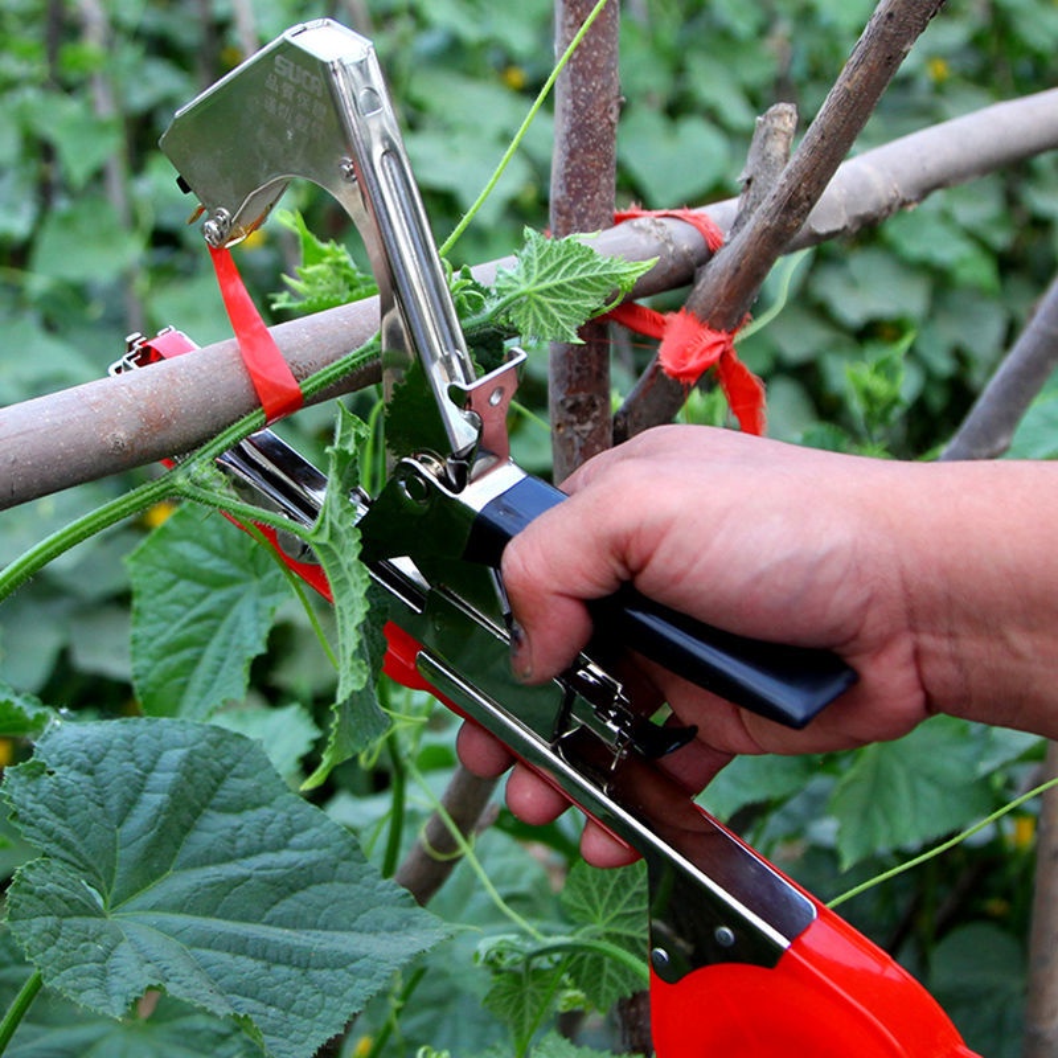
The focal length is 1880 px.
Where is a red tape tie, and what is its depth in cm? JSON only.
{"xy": [697, 336], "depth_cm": 55.0}
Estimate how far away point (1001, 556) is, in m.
0.47
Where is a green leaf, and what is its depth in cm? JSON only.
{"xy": [348, 606], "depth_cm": 44.1}
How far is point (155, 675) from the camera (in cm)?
64.6
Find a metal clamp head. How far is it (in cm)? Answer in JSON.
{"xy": [372, 183], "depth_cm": 43.6}
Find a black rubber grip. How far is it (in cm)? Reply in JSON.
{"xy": [680, 634], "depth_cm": 45.1}
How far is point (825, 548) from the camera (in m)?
0.46
